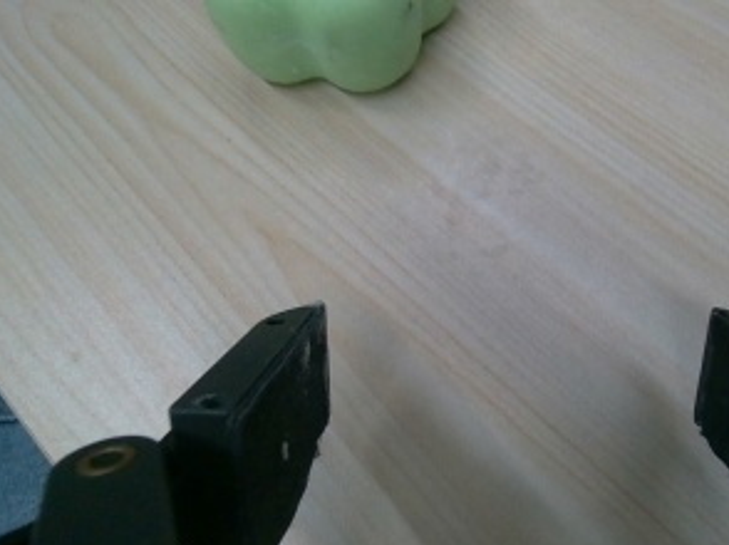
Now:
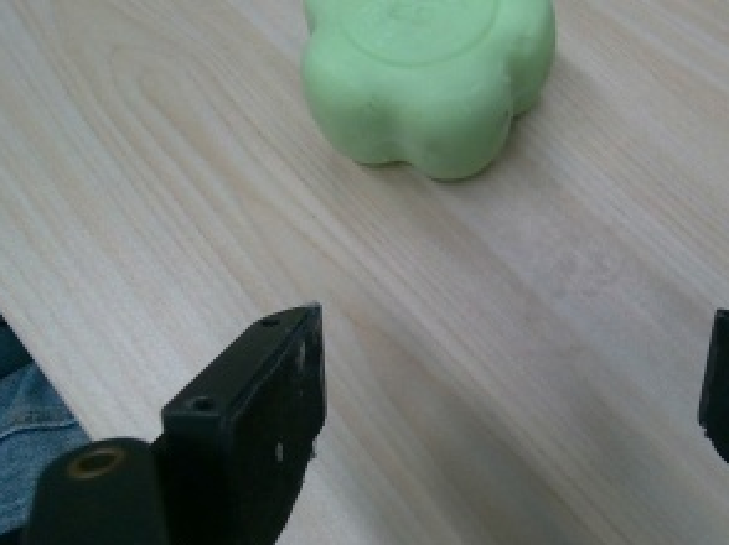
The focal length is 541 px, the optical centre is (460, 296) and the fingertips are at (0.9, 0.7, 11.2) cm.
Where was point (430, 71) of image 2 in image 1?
out of view
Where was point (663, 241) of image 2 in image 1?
[592, 138]
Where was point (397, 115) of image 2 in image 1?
[294, 6]
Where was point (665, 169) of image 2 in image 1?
[591, 69]
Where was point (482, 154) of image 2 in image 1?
[393, 55]
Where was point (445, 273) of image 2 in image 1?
[364, 184]
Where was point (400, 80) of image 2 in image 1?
out of view
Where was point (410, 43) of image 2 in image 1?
out of view
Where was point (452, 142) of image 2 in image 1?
[354, 32]
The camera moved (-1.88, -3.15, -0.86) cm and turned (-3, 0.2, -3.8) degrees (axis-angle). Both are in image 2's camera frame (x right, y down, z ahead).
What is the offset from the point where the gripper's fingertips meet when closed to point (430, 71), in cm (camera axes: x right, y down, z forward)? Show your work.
Match in image 1: out of view, so can't triangulate
Depth ≈ 12.1 cm
Right of the camera = (x − centre x) × depth / focal length = (430 − 460) × 12.1 / 541 = -0.7 cm
Down from the camera = (y − centre y) × depth / focal length = (71 − 296) × 12.1 / 541 = -5.0 cm
From the fingertips = (right, down, depth) − fingertips = (-0.7, -5.0, 12.1) − (0.9, 0.7, 11.2) = (-1.6, -5.7, 0.9) cm
Is that point where the fingertips would close? no
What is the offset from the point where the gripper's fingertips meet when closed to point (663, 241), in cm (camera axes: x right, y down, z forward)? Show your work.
Match in image 1: (592, 138)
Lens distortion: small
Without the rotation = (592, 138) rotated by (3, -0.2, 3.8) degrees = (603, 116)
Shift in y = 116 − 241 = -125 px
Pixels from centre = 116 − 296 = -180 px
Depth = (focal length × move down − pixels from centre × move ahead) / shift = (541 × (-3.15) − (-180) × (-0.86)) / (-125) = (-1704.15 − 154.8) / (-125) = -1858.95 / (-125) = 14.9 cm
Right of the camera = (x − centre x) × depth / focal length = (663 − 460) × 14.9 / 541 = 5.6 cm
Down from the camera = (y − centre y) × depth / focal length = (241 − 296) × 14.9 / 541 = -1.5 cm
From the fingertips = (right, down, depth) − fingertips = (5.6, -1.5, 14.9) − (0.9, 0.7, 11.2) = (4.7, -2.2, 3.7) cm
Is that point where the fingertips would close? no
